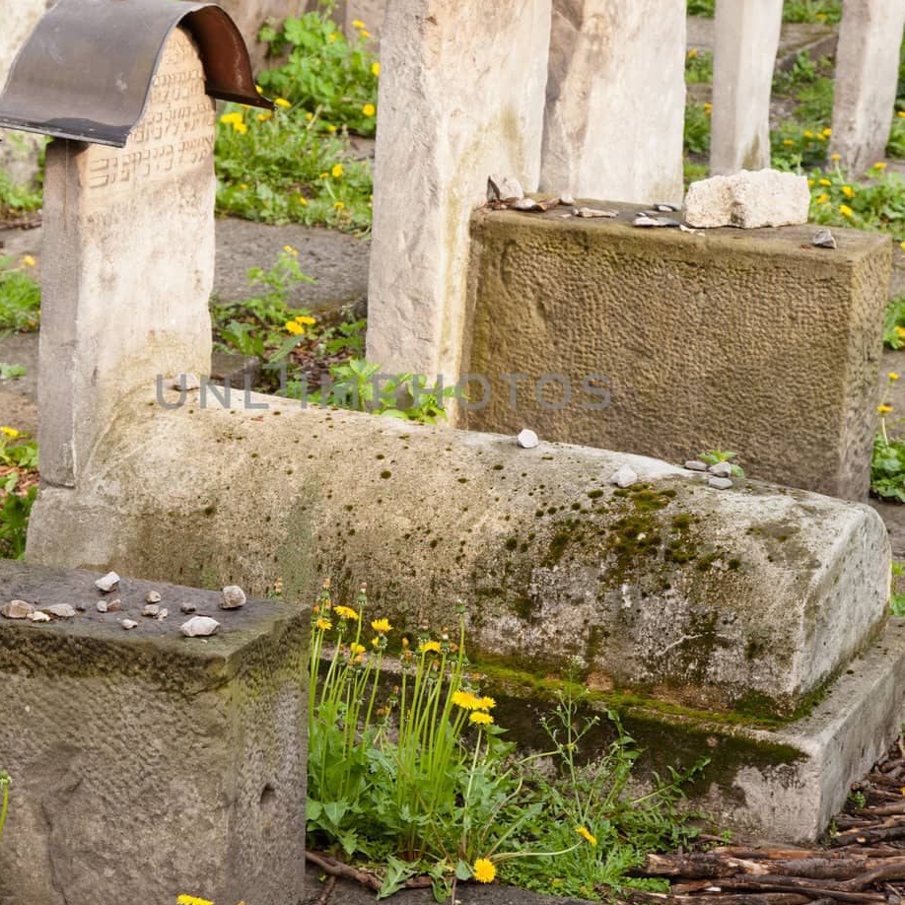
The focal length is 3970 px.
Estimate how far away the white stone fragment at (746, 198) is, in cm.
1018.7
